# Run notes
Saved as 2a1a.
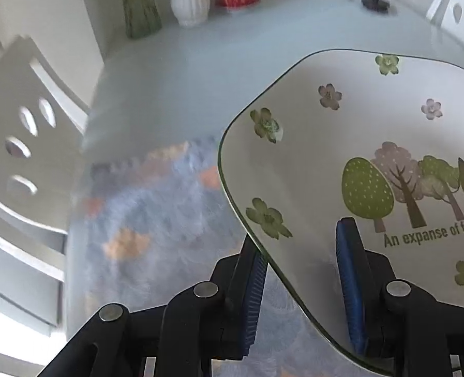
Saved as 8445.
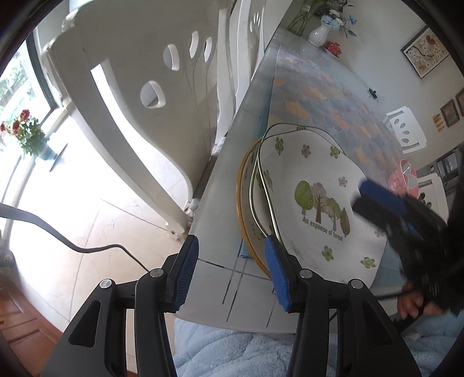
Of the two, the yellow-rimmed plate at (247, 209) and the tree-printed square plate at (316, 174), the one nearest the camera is the yellow-rimmed plate.
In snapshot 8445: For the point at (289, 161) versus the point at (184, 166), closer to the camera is the point at (289, 161).
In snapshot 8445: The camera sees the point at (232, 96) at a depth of 41.0 centimetres.
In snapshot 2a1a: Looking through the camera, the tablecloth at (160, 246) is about 32.9 centimetres away.
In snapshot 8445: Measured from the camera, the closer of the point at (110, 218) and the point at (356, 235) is the point at (356, 235).
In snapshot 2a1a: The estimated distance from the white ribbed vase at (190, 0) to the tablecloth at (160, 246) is 54.0 centimetres.
